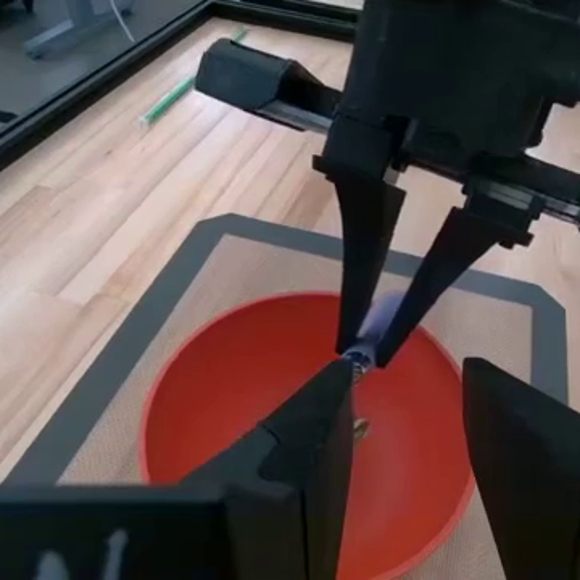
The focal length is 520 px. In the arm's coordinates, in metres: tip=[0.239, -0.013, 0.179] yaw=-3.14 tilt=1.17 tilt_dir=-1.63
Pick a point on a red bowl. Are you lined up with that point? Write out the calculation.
Red bowl: pixel (247, 401)
Going straight down, the gripper lands: below the image
Gap right in the image ≈ -0.056 m
Gap up in the image ≈ 0.106 m
Image right, in the arm's axes = (cos(yaw), sin(yaw)) = (cos(-3.14), sin(-3.14)) = (-1.000, -0.002)
Image up, in the arm's axes = (-sin(yaw), cos(yaw)) = (0.002, -1.000)
Move = gap right × image right + gap up × image up = -0.056 × (-1.000, -0.002) + 0.106 × (0.002, -1.000) = (0.056, -0.106) m
New position = tip + move = (0.239, -0.013) + (0.056, -0.106) = (0.295, -0.119) m
Distance to move = √(0.056² + (-0.106)²) = 0.120 m
Lined up (within 0.02 m)? 0.120 ≥ 0.02, so no
